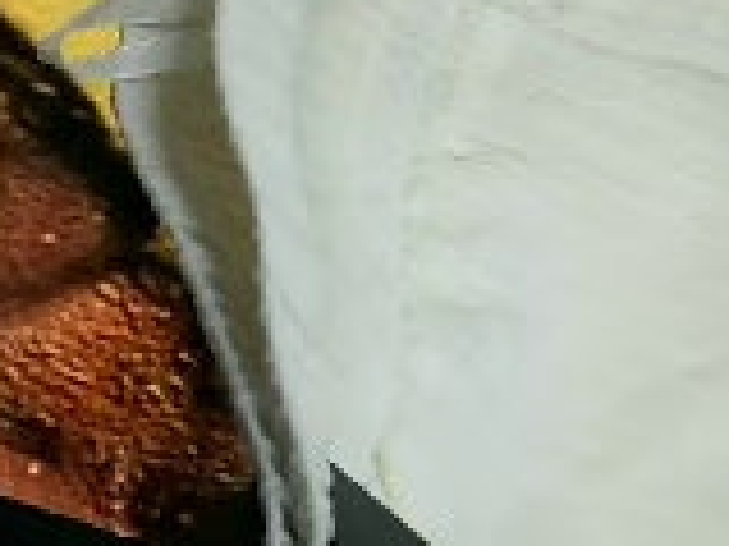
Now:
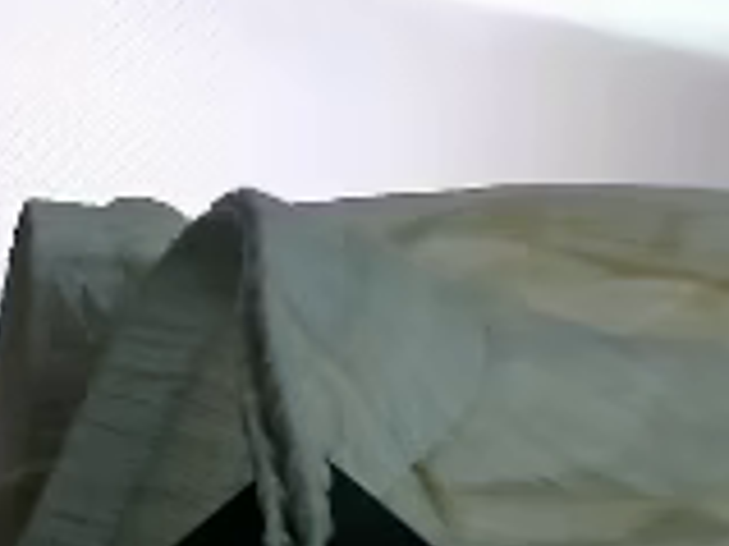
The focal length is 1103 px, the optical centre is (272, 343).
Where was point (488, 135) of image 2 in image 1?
out of view
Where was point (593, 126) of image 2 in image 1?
out of view
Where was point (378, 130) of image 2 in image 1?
out of view
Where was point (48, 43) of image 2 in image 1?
out of view
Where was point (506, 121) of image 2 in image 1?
out of view
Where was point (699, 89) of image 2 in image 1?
out of view
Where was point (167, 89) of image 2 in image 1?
out of view
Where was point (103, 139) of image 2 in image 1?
out of view
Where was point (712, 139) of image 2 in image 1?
out of view
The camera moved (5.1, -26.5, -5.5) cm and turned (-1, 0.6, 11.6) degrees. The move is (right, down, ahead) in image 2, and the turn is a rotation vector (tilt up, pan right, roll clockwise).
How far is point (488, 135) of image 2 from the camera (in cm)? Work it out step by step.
Same point in image 1: out of view, so can't triangulate
Depth by eye ≈ 28.2 cm
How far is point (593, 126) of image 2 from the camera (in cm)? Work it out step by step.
Same point in image 1: out of view, so can't triangulate
Depth by eye ≈ 28.4 cm
